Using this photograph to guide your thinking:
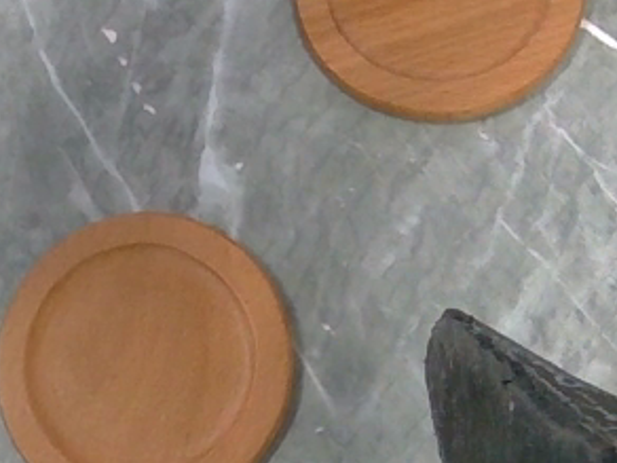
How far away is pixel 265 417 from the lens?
264mm

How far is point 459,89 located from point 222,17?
0.080 meters

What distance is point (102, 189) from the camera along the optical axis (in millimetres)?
288

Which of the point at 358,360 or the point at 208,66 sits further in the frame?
the point at 208,66

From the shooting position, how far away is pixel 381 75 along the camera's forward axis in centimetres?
28.4

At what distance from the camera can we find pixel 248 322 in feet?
0.889

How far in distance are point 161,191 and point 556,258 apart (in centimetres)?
12.1

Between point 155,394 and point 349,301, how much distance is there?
6.4 centimetres

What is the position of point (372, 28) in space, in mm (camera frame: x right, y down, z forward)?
(19, -64, 289)

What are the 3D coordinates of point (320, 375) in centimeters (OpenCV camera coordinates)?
(0.3, 4.2, 27.4)

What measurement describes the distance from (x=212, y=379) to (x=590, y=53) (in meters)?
0.153

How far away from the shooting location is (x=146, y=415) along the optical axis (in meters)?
0.266

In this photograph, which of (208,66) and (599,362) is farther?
(208,66)

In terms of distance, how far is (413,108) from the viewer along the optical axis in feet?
0.924

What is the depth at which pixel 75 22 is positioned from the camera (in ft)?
0.987

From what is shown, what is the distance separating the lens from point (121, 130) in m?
0.292

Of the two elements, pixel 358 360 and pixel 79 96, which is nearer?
pixel 358 360

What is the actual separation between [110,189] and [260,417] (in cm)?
8.7

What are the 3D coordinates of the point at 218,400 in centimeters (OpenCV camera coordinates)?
(-2.7, 4.9, 26.6)

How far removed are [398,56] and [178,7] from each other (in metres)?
0.075

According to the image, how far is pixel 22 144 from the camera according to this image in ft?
0.958
